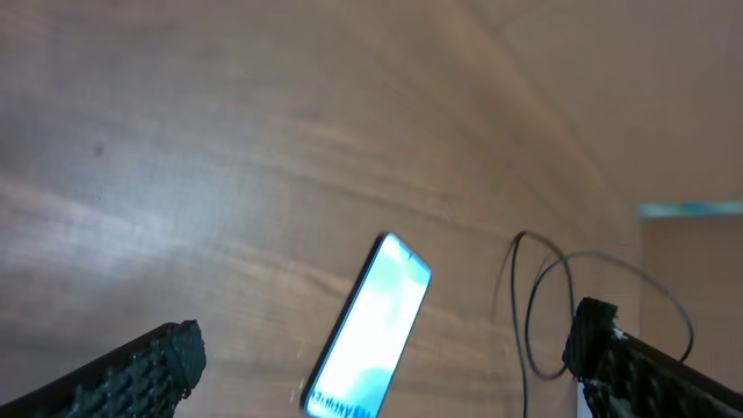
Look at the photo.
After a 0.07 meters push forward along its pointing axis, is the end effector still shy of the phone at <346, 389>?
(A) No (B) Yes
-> B
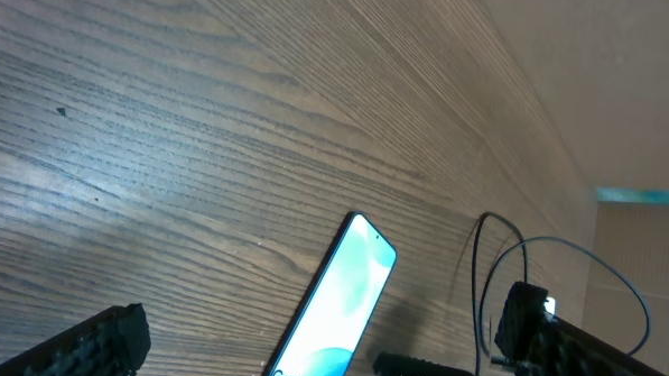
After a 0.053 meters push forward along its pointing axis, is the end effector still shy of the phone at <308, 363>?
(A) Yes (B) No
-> A
